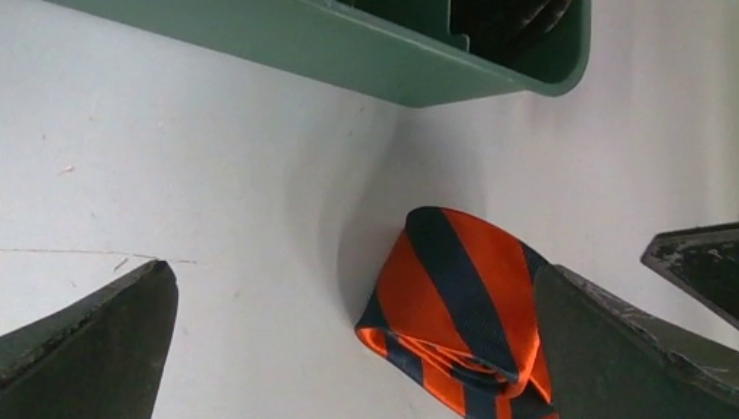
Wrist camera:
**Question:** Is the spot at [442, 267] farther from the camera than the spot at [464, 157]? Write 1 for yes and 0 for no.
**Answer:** 0

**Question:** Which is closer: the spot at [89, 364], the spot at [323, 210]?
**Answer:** Depth-wise, of the spot at [89, 364] and the spot at [323, 210], the nearer is the spot at [89, 364].

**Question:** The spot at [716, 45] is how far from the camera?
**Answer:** The spot at [716, 45] lies at roughly 51.6 cm from the camera.

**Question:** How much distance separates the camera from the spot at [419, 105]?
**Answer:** The spot at [419, 105] lies at roughly 29.8 cm from the camera.

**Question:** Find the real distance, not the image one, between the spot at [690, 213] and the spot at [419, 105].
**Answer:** Going straight from the spot at [690, 213] to the spot at [419, 105] covers 28.6 cm.

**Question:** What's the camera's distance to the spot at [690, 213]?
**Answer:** The spot at [690, 213] appears at a camera distance of 47.4 cm.

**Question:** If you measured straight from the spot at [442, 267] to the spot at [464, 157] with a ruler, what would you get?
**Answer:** The spot at [464, 157] lies at a distance from the spot at [442, 267] of about 9.4 cm.

